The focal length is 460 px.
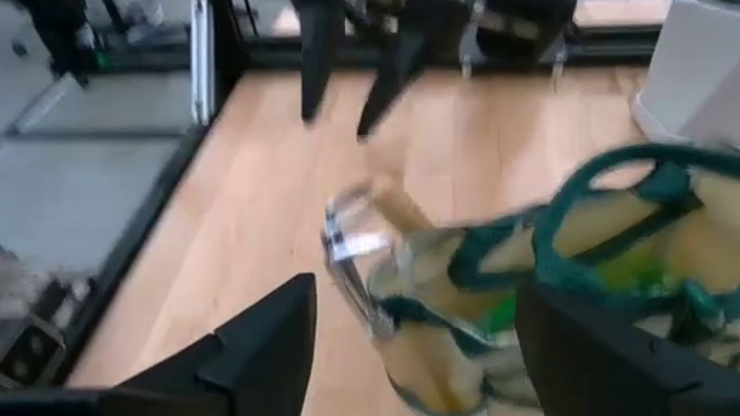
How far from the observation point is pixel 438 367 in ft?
0.67

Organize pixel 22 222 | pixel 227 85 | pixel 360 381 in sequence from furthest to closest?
1. pixel 22 222
2. pixel 227 85
3. pixel 360 381

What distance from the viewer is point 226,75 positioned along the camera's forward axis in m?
0.61

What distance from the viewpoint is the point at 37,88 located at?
2.41 meters

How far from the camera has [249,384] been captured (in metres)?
0.07

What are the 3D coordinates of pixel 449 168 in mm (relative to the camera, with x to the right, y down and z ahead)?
(79, -39, 457)

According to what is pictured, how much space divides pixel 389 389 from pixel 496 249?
14.7 cm

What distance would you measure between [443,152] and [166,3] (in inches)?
115.96

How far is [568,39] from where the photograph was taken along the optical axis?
56.9cm

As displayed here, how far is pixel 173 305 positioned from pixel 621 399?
374 millimetres

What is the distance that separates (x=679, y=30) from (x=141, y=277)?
50.4 cm

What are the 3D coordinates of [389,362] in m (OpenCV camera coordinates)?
(0.009, 0.070, 0.207)

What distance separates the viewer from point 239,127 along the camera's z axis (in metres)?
0.54

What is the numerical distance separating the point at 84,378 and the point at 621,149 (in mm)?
391

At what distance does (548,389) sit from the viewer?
0.09 metres

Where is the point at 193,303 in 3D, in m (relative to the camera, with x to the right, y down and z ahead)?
(-0.144, 0.078, 0.379)

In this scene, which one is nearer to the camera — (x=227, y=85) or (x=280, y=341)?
(x=280, y=341)

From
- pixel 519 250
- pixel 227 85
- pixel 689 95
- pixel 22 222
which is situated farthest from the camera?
pixel 22 222

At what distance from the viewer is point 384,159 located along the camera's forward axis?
0.48 m

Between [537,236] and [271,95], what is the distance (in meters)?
0.45

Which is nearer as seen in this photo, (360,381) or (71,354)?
(360,381)

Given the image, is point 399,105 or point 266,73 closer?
point 399,105

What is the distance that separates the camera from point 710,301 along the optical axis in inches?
7.00
